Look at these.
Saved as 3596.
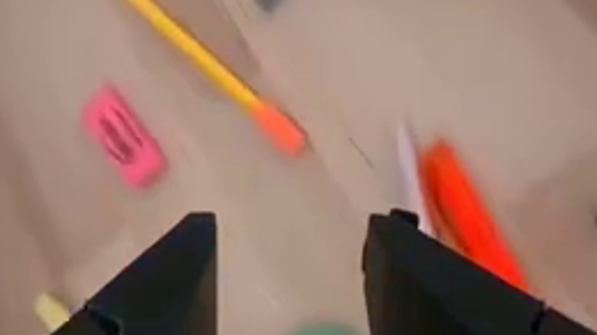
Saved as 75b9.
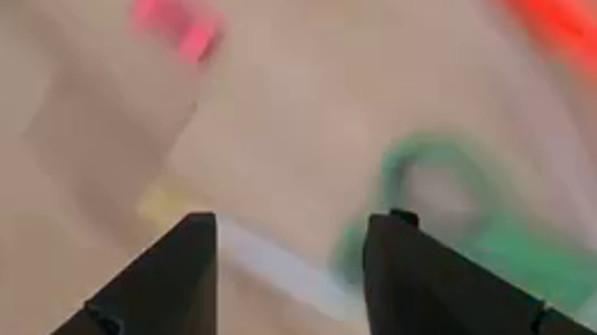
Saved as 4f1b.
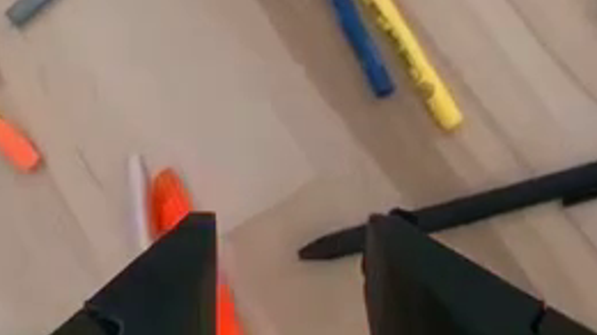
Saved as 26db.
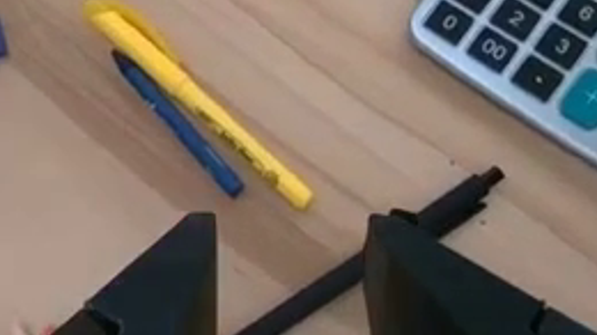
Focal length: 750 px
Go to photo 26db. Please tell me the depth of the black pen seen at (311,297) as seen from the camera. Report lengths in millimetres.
Roughly 300 mm

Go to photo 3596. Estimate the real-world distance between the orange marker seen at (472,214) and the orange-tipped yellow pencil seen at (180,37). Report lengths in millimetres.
Roughly 147 mm

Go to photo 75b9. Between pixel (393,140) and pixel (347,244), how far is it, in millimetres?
Roughly 49 mm

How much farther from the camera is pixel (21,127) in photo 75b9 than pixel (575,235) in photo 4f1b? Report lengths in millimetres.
97 mm

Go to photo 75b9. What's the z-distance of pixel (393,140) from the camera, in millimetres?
Roughly 303 mm

